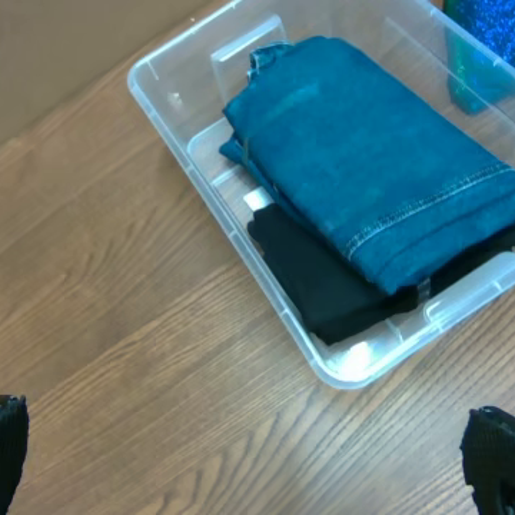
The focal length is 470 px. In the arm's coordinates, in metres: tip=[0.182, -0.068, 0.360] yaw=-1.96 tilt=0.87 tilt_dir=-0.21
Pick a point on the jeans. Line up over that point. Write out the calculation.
Jeans: pixel (366, 165)
Where the gripper would land: (330, 448)
Gap right in the image ≈ 0.052 m
Gap up in the image ≈ 0.240 m
Image right, in the arm's axes = (cos(yaw), sin(yaw)) = (cos(-1.96), sin(-1.96)) = (-0.379, -0.925)
Image up, in the arm's axes = (-sin(yaw), cos(yaw)) = (0.925, -0.379)
Move = gap right × image right + gap up × image up = 0.052 × (-0.379, -0.925) + 0.240 × (0.925, -0.379) = (0.202, -0.139) m
New position = tip + move = (0.182, -0.068) + (0.202, -0.139) = (0.384, -0.207) m
Length of the move = √(0.202² + (-0.139)²) = 0.245 m
Lined up before moving (within 0.02 m)? 0.245 ≥ 0.02, so no
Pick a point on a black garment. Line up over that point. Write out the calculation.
Black garment: pixel (341, 302)
Where the gripper would land: (330, 448)
Gap right in the image ≈ 0.019 m
Gap up in the image ≈ 0.117 m
Image right, in the arm's axes = (cos(yaw), sin(yaw)) = (cos(-1.96), sin(-1.96)) = (-0.379, -0.925)
Image up, in the arm's axes = (-sin(yaw), cos(yaw)) = (0.925, -0.379)
Move = gap right × image right + gap up × image up = 0.019 × (-0.379, -0.925) + 0.117 × (0.925, -0.379) = (0.101, -0.062) m
New position = tip + move = (0.182, -0.068) + (0.101, -0.062) = (0.283, -0.130) m
Length of the move = √(0.101² + (-0.062)²) = 0.119 m
Lined up before moving (within 0.02 m)? 0.119 ≥ 0.02, so no
